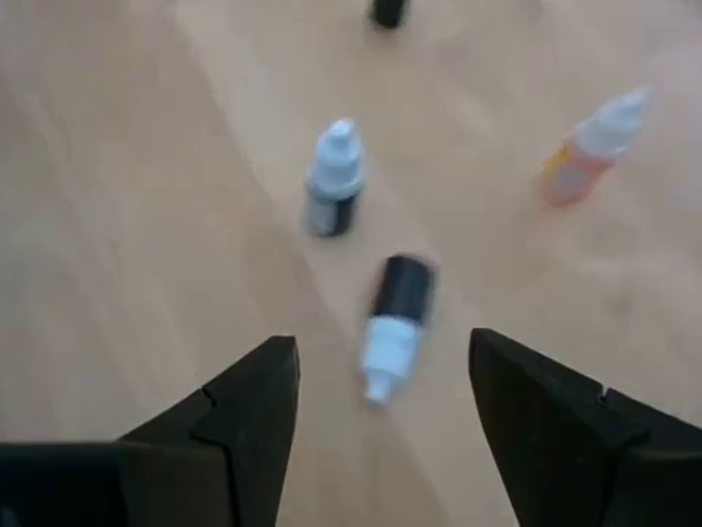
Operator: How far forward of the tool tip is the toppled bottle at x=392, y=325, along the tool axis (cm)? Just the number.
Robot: 3.8
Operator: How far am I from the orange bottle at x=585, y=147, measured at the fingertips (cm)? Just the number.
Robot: 12.0
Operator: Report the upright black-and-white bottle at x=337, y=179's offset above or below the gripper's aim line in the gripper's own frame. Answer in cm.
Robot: 2.8 up
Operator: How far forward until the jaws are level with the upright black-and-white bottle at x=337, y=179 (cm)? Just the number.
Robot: 5.8
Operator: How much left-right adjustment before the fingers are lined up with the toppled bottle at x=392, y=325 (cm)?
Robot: 0.5 to the right
